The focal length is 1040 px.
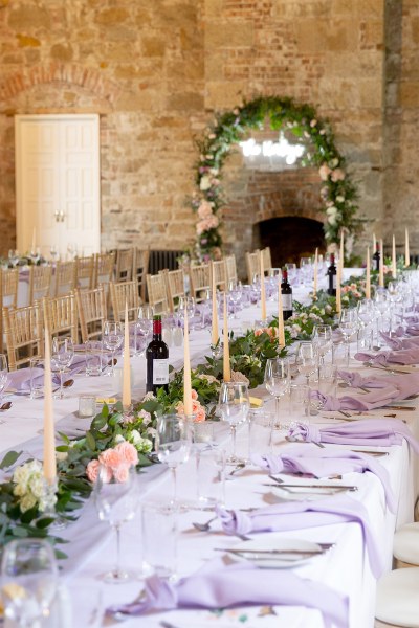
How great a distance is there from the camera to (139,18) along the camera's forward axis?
45.5 feet

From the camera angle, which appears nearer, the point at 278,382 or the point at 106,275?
the point at 278,382

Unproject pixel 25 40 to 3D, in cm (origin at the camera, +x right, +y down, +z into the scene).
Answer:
(-251, -375, 1419)

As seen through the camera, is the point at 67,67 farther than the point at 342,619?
Yes

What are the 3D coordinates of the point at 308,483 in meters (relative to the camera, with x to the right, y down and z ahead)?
(0.27, 0.45, 2.79)

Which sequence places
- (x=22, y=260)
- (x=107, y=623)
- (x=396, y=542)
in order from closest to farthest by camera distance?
(x=107, y=623) → (x=396, y=542) → (x=22, y=260)

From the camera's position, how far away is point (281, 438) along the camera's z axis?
3342 millimetres

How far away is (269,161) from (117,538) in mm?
11802

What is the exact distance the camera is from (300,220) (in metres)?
14.2

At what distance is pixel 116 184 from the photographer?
14.1 metres

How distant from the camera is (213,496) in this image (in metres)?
2.61

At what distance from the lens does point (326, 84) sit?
42.9ft

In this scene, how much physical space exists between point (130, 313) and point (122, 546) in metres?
6.80

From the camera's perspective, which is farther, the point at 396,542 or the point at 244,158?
the point at 244,158

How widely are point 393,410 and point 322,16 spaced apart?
1015 cm

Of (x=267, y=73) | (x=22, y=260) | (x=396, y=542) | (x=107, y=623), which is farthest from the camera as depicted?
(x=267, y=73)

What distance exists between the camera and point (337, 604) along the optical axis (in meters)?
2.04

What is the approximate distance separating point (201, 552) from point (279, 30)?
11.7 m

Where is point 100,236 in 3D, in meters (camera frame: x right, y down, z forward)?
(-1.50, -1.07, 14.19)

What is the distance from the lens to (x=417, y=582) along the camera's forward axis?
3113mm

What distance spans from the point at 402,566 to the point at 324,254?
10018 mm

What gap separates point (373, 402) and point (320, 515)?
141cm

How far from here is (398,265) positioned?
31.4 ft
